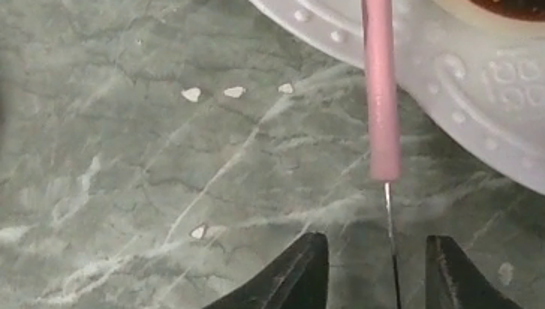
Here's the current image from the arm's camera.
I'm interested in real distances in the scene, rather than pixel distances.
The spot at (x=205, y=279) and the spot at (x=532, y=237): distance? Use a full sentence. The Euclidean distance from the spot at (x=205, y=279) to the spot at (x=532, y=237) measures 3 inches.
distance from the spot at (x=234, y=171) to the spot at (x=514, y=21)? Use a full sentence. The straight-line distance between the spot at (x=234, y=171) and the spot at (x=514, y=21) is 3 inches.
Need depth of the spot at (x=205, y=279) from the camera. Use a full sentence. The distance between the lens and the spot at (x=205, y=279) is 7 inches.
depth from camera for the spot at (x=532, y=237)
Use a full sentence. In this image, the depth of the spot at (x=532, y=237) is roughly 6 inches.
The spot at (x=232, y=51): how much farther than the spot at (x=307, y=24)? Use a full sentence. Along the optical axis, the spot at (x=232, y=51) is offset behind the spot at (x=307, y=24) by 1 inch.
